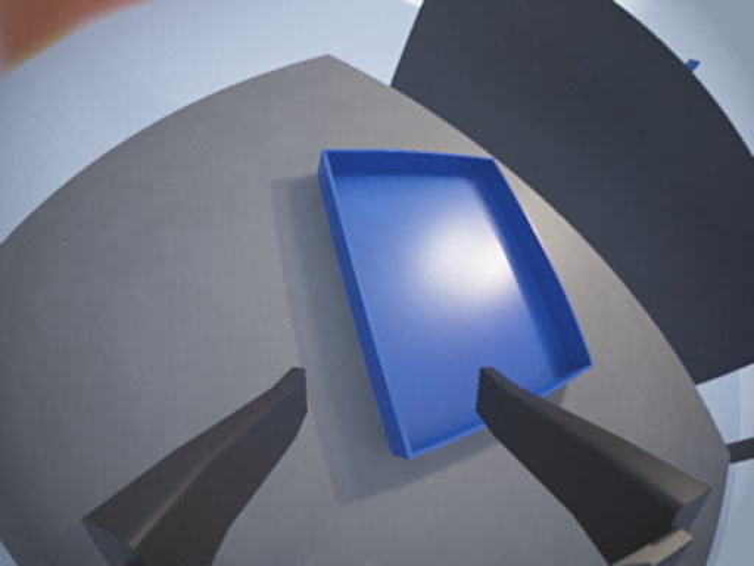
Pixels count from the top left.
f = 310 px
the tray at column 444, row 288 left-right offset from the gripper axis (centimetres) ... right by 6
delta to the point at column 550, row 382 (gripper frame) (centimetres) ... right by 17 / down by 6 / forward by 13
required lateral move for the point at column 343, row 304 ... left
